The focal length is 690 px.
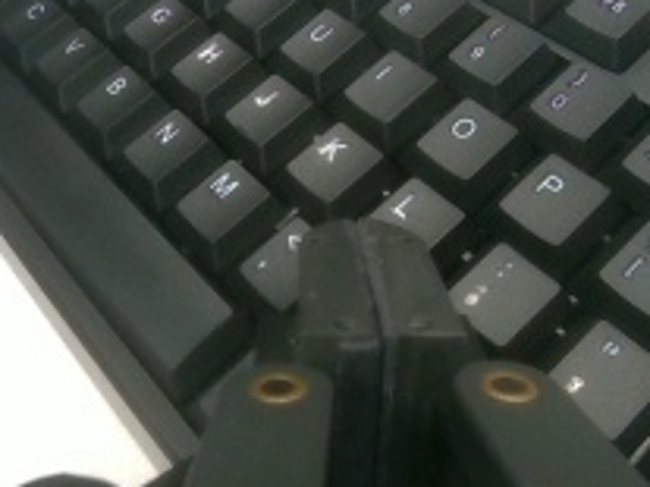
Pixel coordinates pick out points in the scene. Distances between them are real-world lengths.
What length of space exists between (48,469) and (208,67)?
0.084m

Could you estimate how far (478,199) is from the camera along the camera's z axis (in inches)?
4.64

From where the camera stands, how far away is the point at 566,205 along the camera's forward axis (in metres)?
0.112

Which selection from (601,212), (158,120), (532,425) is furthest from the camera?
(158,120)

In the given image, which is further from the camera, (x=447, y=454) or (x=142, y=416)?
(x=142, y=416)

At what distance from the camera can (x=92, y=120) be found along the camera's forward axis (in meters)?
0.139

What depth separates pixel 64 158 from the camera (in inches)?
5.42

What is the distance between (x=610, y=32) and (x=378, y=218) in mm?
57

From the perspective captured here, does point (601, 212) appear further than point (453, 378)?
Yes

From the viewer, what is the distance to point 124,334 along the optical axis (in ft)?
0.390

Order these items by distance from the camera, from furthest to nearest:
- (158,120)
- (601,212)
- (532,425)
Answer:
(158,120) > (601,212) > (532,425)

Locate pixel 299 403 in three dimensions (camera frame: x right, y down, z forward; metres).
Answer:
(-0.002, 0.015, 0.066)

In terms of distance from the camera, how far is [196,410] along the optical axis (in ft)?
0.354

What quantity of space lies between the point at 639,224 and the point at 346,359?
0.063 meters

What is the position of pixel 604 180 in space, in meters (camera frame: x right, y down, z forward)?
(0.047, -0.011, 0.117)

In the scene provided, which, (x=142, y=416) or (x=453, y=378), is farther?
(x=142, y=416)

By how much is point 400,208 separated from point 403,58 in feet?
0.111

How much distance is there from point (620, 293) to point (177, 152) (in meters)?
0.081

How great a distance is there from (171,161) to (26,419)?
57mm

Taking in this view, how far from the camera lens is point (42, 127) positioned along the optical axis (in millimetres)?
143

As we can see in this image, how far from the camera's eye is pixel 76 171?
13.5 cm

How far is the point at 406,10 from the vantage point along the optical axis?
0.138 meters

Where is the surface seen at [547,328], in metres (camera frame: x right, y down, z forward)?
(0.034, 0.013, 0.105)
